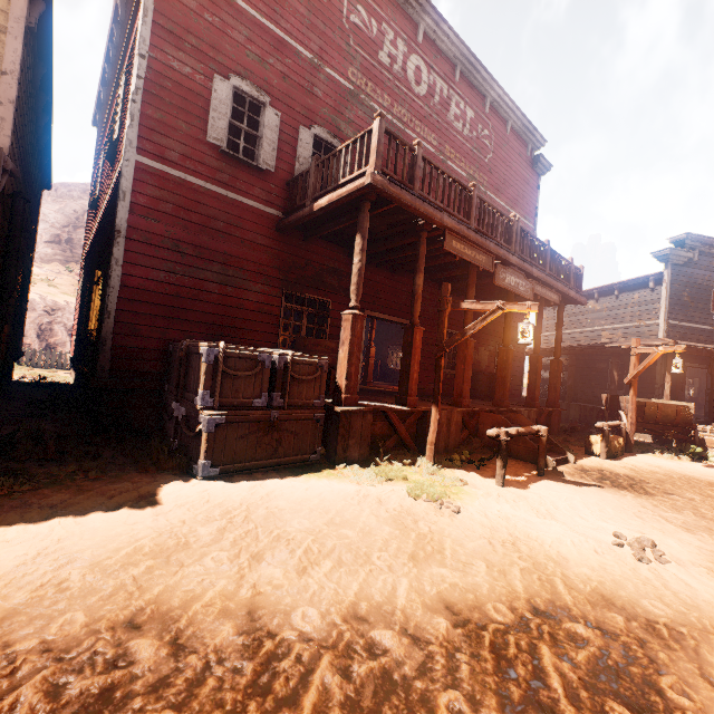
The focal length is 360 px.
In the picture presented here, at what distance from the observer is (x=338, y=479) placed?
17.2 ft

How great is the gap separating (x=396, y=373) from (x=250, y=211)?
52.4 feet

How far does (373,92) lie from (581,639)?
12.0 m

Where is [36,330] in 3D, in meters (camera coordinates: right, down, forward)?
(-19.04, -1.56, 21.19)

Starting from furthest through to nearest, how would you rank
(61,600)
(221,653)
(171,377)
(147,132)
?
(147,132)
(171,377)
(61,600)
(221,653)

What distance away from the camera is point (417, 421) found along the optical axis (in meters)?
7.62

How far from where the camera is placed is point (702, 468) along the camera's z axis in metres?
9.25

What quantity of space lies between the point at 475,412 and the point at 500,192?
403 inches

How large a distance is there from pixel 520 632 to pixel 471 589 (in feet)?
1.57

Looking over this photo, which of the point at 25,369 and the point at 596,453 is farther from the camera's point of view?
the point at 25,369

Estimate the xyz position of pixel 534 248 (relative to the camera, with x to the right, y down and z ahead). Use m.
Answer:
(4.95, -3.03, 9.94)

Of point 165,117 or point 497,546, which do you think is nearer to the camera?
point 497,546

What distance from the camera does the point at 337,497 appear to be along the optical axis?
4.57 meters

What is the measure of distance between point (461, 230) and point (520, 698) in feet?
23.4

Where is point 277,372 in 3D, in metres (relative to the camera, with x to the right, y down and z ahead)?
(-1.24, 0.23, 5.54)

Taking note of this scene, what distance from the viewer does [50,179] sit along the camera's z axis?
40.2 ft

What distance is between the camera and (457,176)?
1269cm

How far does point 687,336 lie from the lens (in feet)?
51.8

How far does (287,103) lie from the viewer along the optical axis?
826 cm

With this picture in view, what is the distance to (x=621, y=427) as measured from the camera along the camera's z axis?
9.98 metres

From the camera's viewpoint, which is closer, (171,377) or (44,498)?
(44,498)

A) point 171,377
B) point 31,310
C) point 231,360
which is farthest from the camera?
point 31,310

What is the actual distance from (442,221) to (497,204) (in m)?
9.28
